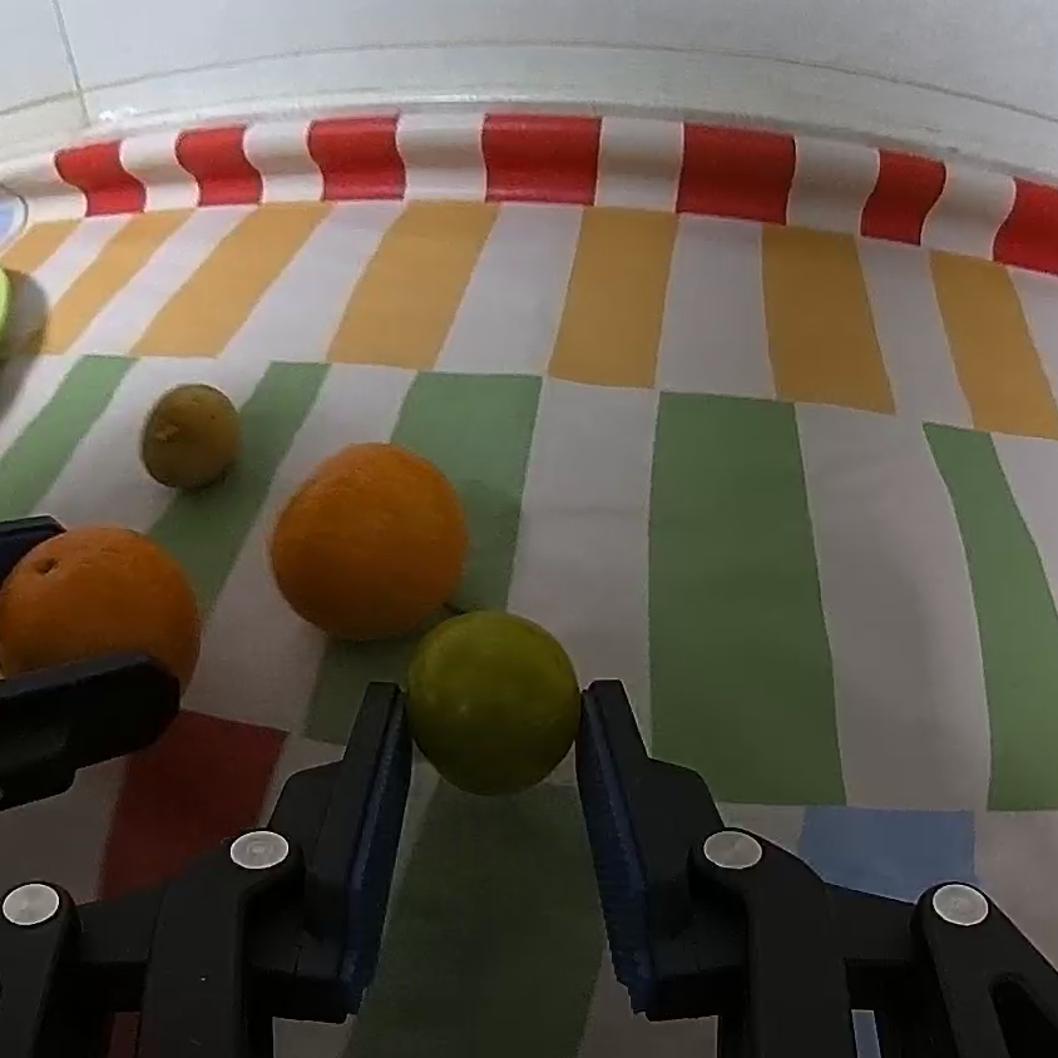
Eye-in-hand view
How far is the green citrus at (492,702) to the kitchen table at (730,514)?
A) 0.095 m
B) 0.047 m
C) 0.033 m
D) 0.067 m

A

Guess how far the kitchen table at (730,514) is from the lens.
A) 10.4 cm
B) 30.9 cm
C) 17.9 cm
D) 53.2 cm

C

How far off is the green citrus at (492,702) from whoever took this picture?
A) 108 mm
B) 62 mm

A

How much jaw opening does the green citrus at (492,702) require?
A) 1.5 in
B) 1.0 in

B

